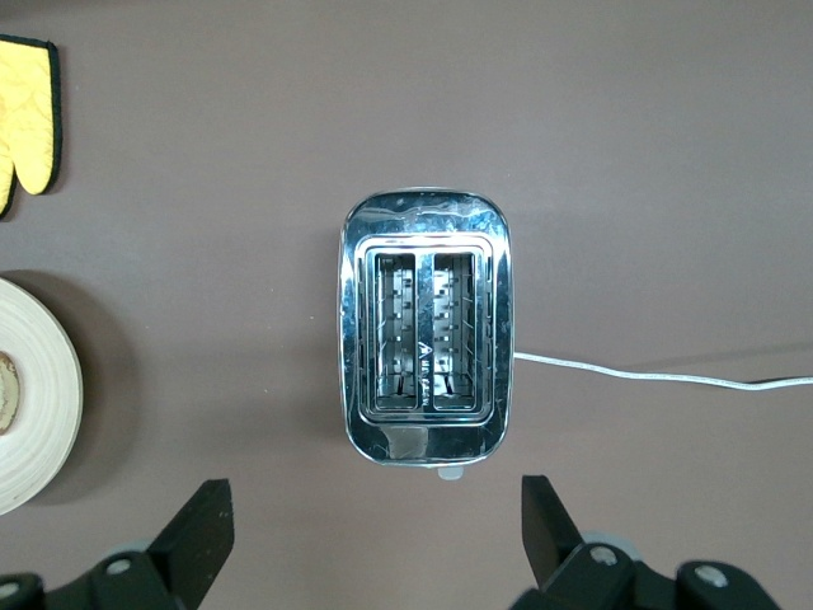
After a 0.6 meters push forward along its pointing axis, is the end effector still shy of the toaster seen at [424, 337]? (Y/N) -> N
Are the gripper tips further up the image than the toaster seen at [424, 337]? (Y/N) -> N
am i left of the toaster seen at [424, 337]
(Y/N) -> Y
